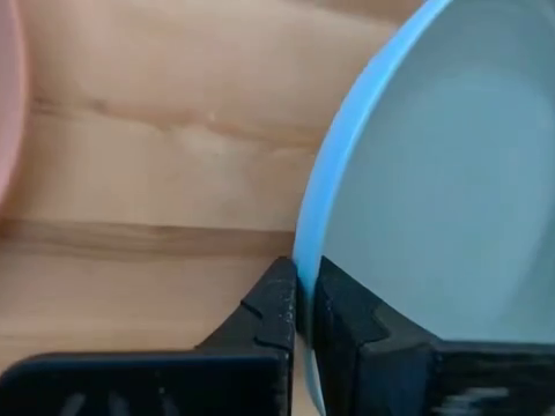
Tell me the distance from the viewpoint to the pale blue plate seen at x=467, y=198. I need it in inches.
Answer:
The depth is 6.2 inches.
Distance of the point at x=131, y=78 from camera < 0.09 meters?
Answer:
no
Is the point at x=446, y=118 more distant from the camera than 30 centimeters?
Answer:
no
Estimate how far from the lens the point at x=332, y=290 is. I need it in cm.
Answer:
Maybe 8.2 centimeters.
